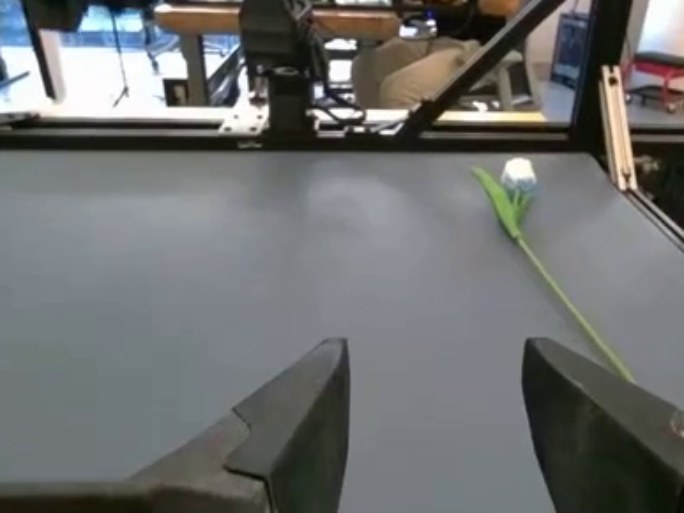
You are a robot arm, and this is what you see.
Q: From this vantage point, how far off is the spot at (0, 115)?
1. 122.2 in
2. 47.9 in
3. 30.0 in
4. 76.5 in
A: 3
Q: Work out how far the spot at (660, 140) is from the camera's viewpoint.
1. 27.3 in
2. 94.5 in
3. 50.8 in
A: 1
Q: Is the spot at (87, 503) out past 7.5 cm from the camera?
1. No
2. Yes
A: 1
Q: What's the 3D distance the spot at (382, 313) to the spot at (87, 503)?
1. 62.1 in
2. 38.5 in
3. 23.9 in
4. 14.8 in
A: 4
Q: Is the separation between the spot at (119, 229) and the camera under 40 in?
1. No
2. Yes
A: 2
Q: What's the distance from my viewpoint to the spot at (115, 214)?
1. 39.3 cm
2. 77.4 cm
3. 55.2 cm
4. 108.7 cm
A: 3
